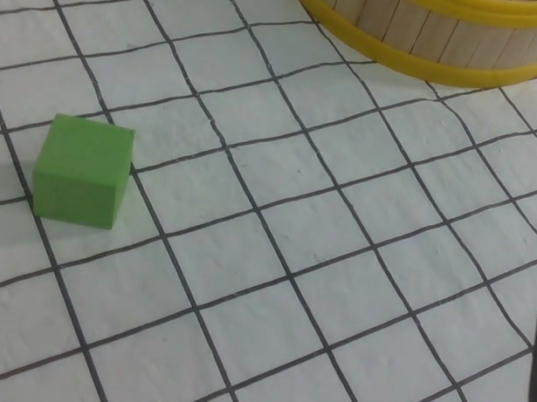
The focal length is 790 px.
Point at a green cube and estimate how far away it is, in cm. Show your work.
Pixel: (81, 172)
Opposite edges: (70, 222), (92, 121)
Size in the image = √((92 − 70)² + (222 − 121)²) = 103 px
Physical size ≈ 4.7 cm
Depth = focal length × physical size ÷ size in the image = 790 × 4.7 ÷ 103 = 36.0 cm
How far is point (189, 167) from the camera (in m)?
0.407
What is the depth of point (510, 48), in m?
0.482
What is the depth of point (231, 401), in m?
0.336
